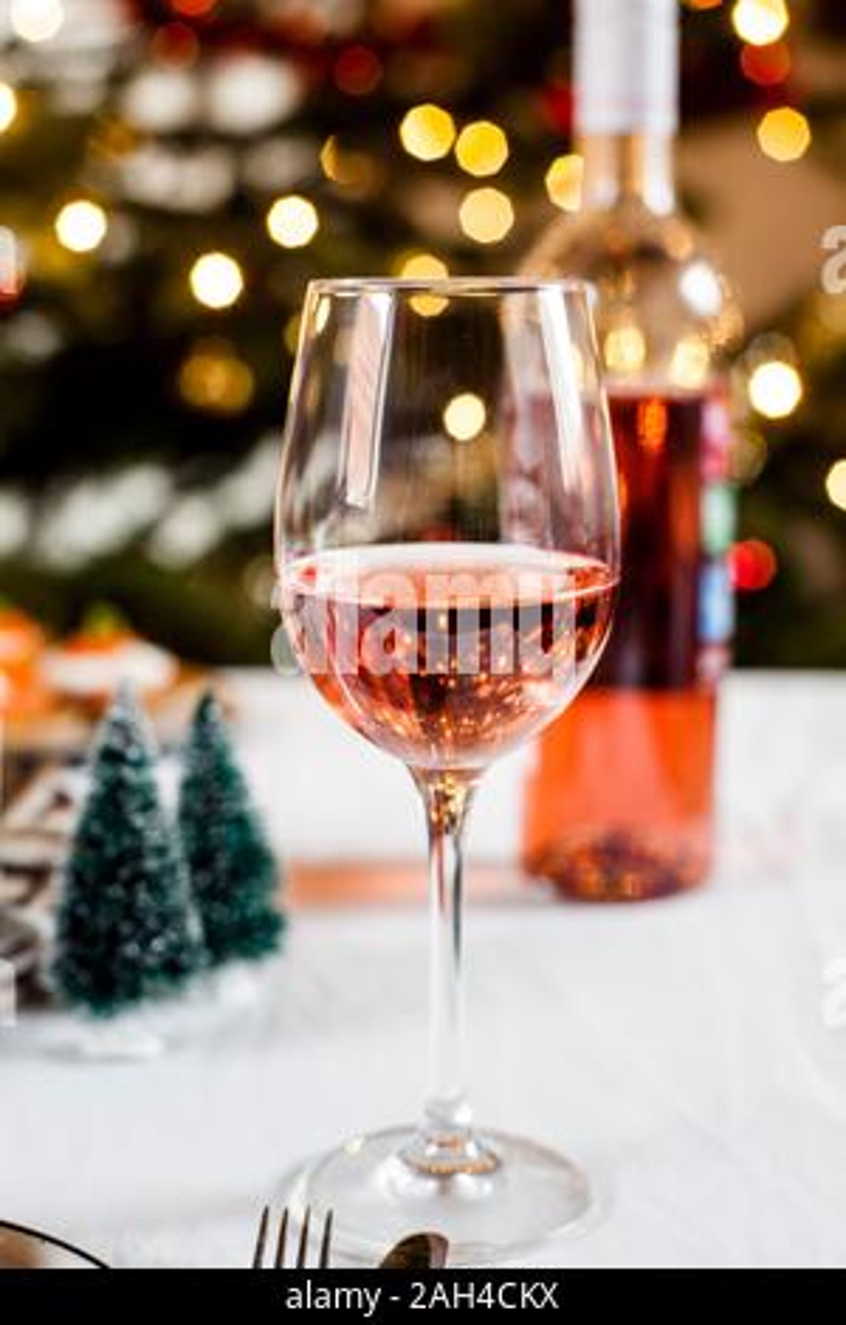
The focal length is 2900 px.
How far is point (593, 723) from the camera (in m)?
0.910
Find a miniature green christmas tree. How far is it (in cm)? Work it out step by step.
Pixel: (125, 883)
Edge pixels: (119, 1010), (125, 692)
Size in pixels = √((125 − 119)² + (1010 − 692)²) = 318 px
True size ≈ 8.5 cm
Depth = focal length × true size ÷ size in pixels = 2900 × 8.5 ÷ 318 = 77.5 cm
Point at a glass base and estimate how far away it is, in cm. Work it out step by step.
Pixel: (441, 1202)
Edge pixels: (286, 1193), (593, 1202)
Size in pixels = √((593 − 286)² + (1202 − 1193)²) = 307 px
True size ≈ 7.3 cm
Depth = focal length × true size ÷ size in pixels = 2900 × 7.3 ÷ 307 = 69.0 cm
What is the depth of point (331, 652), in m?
0.689
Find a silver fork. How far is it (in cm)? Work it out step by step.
Pixel: (283, 1241)
Edge pixels: (258, 1241), (331, 1241)
Size in pixels = 331 − 258 = 73 px
True size ≈ 1.6 cm
Depth = focal length × true size ÷ size in pixels = 2900 × 1.6 ÷ 73 = 63.6 cm
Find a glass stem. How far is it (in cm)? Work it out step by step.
Pixel: (446, 990)
Edge pixels: (444, 773), (449, 1176)
Size in pixels = √((449 − 444)² + (1176 − 773)²) = 403 px
True size ≈ 9.8 cm
Depth = focal length × true size ÷ size in pixels = 2900 × 9.8 ÷ 403 = 70.5 cm
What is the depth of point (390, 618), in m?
0.681
